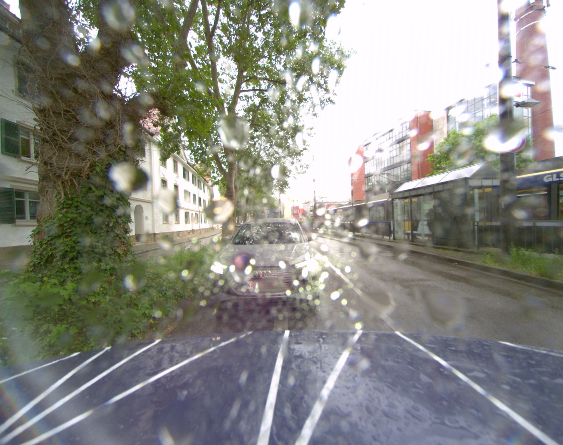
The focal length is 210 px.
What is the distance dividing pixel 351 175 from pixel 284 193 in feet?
116

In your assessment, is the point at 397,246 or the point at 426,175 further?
the point at 426,175

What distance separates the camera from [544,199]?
23.8 feet

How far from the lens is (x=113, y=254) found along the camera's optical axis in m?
3.39

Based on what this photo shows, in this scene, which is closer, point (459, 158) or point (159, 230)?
point (159, 230)

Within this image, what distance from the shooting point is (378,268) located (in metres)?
6.99

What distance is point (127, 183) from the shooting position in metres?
3.69

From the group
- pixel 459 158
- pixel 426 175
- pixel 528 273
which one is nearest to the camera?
pixel 528 273

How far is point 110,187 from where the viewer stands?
3.30 m

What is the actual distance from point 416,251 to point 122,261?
10.1 m

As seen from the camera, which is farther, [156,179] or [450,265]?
[156,179]

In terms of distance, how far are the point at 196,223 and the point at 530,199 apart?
1361 inches

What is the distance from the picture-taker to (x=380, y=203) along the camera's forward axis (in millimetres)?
17242

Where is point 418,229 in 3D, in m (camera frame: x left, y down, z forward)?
(-7.21, 0.37, 11.09)

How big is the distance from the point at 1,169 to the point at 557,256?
19542 mm

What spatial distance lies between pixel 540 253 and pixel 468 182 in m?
2.87

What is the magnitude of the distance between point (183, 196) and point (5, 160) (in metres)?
18.8

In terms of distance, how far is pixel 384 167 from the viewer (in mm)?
39849

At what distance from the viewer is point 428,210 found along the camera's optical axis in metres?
9.34

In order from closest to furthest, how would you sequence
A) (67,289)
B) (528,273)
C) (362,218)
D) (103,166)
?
(67,289) < (103,166) < (528,273) < (362,218)

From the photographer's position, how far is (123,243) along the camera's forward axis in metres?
3.57

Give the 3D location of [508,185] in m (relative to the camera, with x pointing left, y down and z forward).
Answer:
(-8.41, -1.38, 7.70)

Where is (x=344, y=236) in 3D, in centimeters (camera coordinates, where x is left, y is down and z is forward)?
(-536, 117, 1808)
